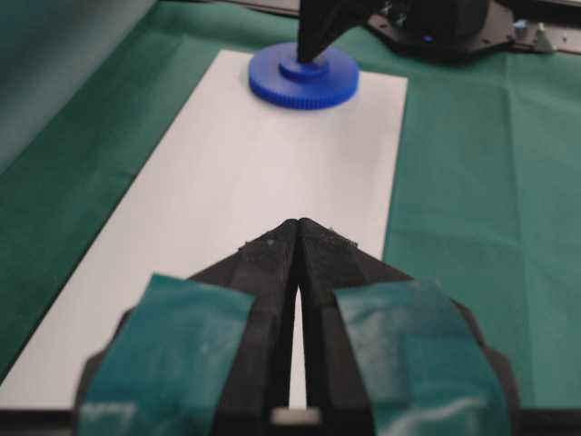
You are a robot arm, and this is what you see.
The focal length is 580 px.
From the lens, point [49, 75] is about 58.0 cm away.
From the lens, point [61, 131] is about 55.6 cm away.
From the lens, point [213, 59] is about 67.5 cm away.
